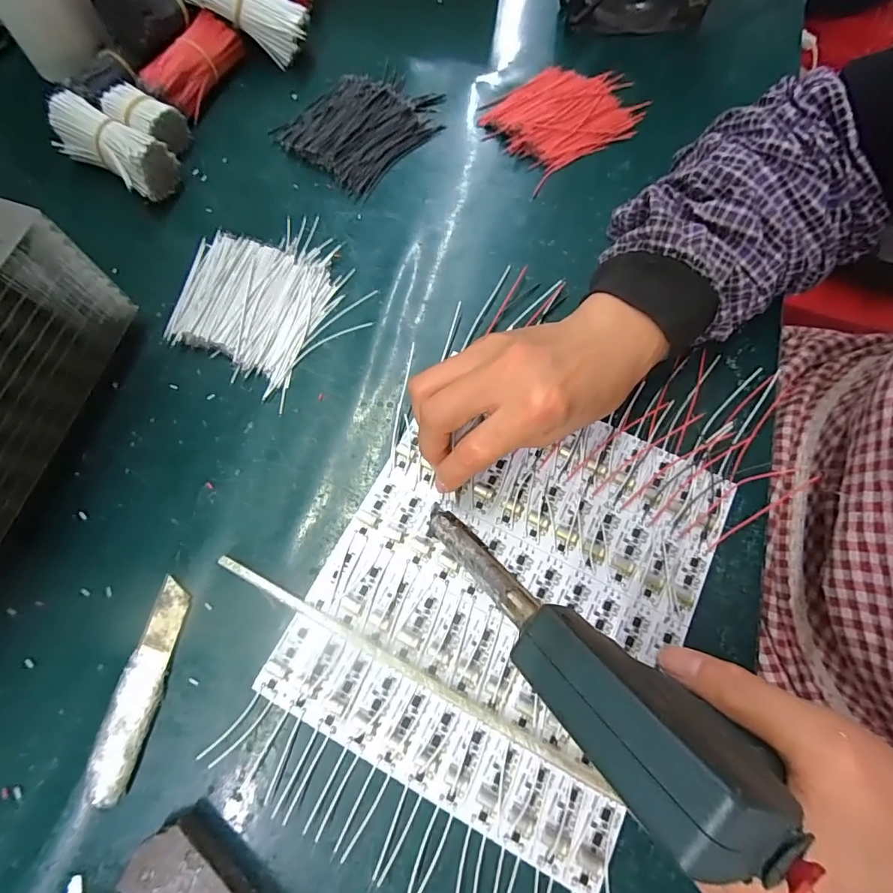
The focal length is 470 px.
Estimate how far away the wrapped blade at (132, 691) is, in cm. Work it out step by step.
Endpoints: (179, 584), (95, 807)
Actual span ≈ 12.4 cm
Span in pixels = sqrt((179 - 95)^2 + (807 - 584)^2) = 238 px
Depth = focal length * actual span / span in pixels = 470 * 12.4 / 238 = 24.5 cm
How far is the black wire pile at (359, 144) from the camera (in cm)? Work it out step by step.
Endpoints: (337, 185), (443, 94)
Actual span ≈ 11.2 cm
Span in pixels = sqrt((443 - 337)^2 + (185 - 94)^2) = 140 px
Depth = focal length * actual span / span in pixels = 470 * 11.2 / 140 = 37.6 cm
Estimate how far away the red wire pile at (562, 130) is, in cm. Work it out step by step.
Endpoints: (509, 152), (623, 79)
Actual span ≈ 11.0 cm
Span in pixels = sqrt((623 - 509)^2 + (152 - 79)^2) = 135 px
Depth = focal length * actual span / span in pixels = 470 * 11.0 / 135 = 38.3 cm
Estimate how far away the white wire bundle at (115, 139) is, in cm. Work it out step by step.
Endpoints: (47, 110), (180, 185)
Actual span ≈ 11.1 cm
Span in pixels = sqrt((180 - 47)^2 + (185 - 110)^2) = 153 px
Depth = focal length * actual span / span in pixels = 470 * 11.1 / 153 = 34.1 cm
